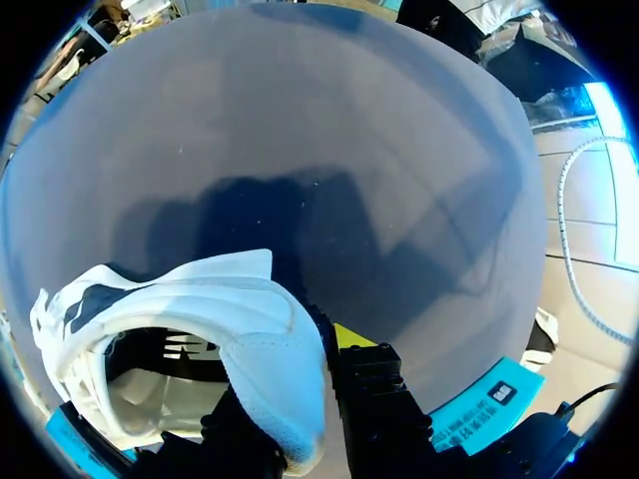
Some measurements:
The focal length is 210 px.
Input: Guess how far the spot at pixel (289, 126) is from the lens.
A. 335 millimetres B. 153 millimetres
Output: B
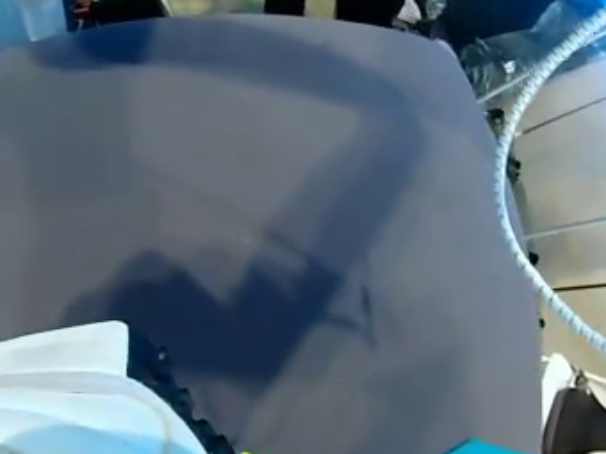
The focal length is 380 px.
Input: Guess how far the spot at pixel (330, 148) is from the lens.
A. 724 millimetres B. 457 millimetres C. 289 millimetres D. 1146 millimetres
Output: B
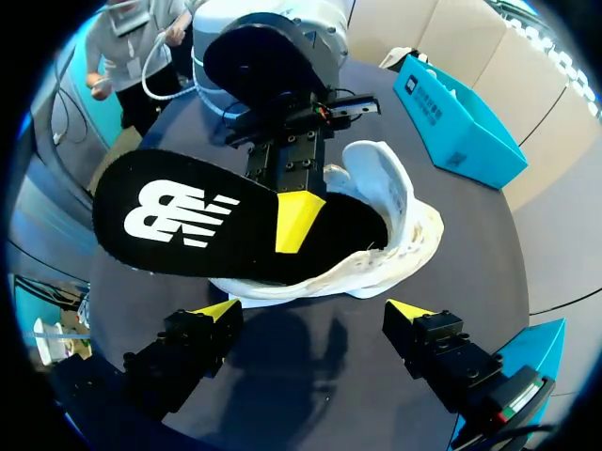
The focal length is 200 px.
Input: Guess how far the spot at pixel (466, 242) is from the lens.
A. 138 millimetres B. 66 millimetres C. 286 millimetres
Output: C
